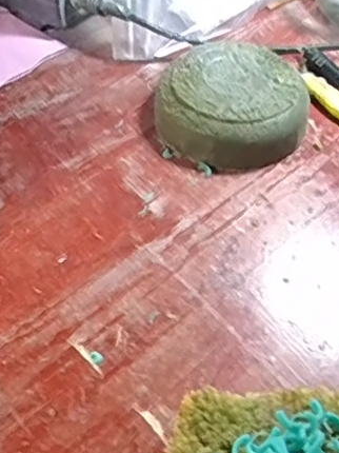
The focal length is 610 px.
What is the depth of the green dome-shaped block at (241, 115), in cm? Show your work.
Opposite edges: (153, 104), (310, 104)
Real size: about 11.0 cm
Size in the image = 310 - 153 = 157 px
Depth = focal length * real size / size in the image = 610 * 11.0 / 157 = 42.7 cm
